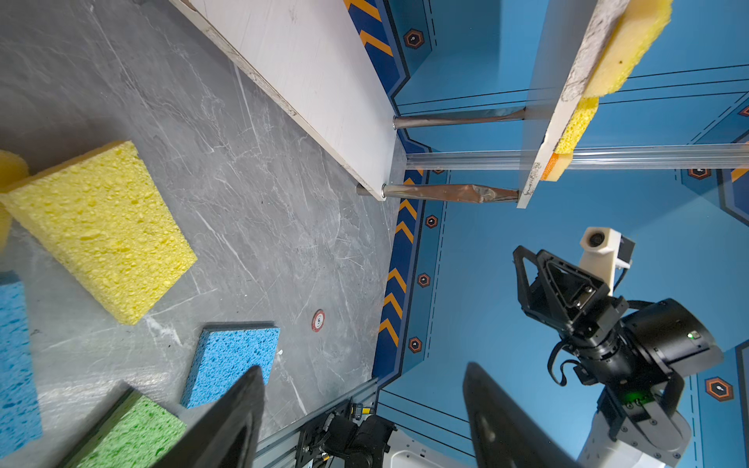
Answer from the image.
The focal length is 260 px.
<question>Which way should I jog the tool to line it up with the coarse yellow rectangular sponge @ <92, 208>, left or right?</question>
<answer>Left.</answer>
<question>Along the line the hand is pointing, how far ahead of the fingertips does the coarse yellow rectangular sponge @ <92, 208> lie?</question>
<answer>~4.4 in.</answer>
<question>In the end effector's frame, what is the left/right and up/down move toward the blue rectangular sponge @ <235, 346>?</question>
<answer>Left 6.3 in, then down 7.2 in.</answer>
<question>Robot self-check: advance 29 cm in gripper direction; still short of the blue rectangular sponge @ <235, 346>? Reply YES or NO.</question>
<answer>NO.</answer>
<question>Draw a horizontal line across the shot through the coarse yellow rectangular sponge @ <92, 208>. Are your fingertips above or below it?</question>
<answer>Below.</answer>
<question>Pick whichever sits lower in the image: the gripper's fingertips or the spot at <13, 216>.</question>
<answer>The gripper's fingertips.</answer>
